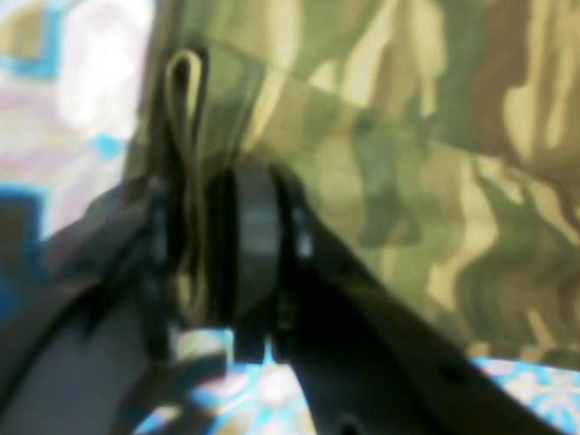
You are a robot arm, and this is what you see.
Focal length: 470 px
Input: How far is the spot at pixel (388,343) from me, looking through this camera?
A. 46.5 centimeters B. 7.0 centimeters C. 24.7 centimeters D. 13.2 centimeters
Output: B. 7.0 centimeters
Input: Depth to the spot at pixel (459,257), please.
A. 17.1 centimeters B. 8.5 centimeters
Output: A. 17.1 centimeters
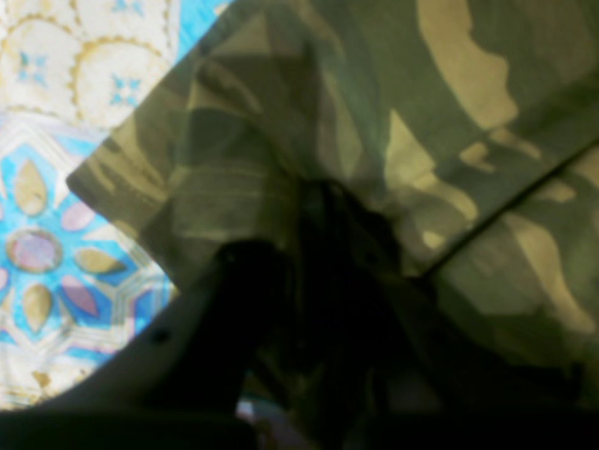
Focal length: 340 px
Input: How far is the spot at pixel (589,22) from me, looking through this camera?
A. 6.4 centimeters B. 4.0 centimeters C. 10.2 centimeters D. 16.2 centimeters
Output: C. 10.2 centimeters
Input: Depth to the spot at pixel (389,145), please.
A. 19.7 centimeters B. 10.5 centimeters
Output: B. 10.5 centimeters
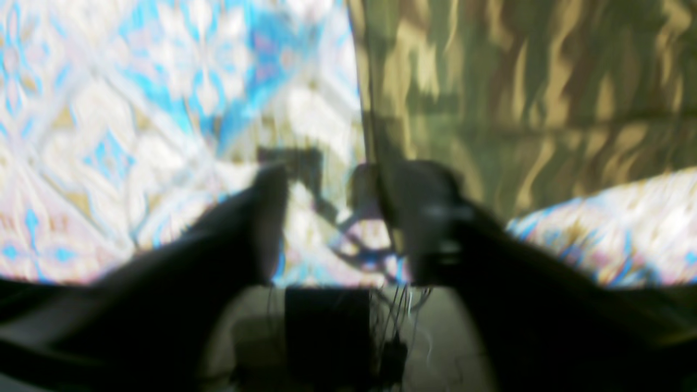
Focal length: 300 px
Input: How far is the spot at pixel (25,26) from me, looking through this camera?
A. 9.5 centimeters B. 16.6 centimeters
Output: B. 16.6 centimeters
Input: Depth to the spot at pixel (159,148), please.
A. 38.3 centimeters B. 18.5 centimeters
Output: B. 18.5 centimeters
